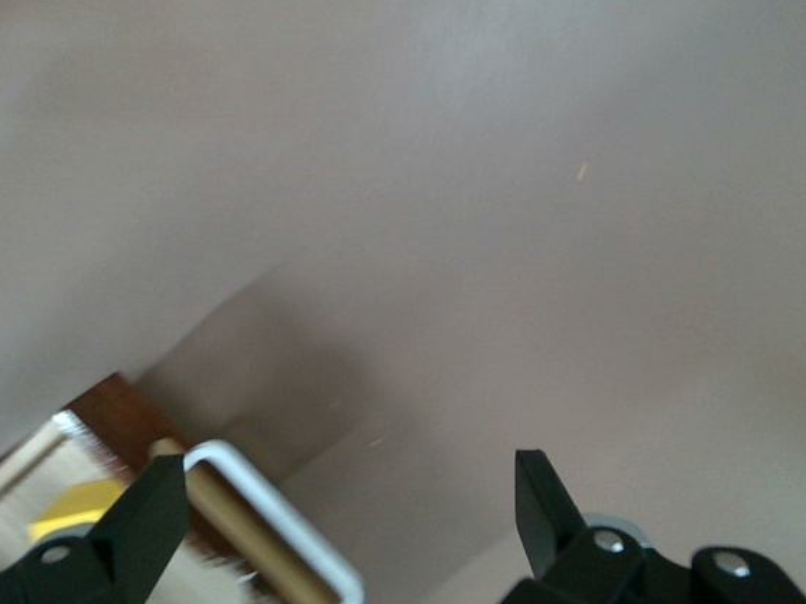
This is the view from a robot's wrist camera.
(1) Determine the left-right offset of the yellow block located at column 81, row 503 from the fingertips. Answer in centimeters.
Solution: left 19.7 cm
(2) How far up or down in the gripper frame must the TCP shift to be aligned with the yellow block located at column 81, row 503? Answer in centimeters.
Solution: down 13.1 cm
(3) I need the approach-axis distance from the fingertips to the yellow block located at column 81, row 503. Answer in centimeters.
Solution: approx. 20.3 cm
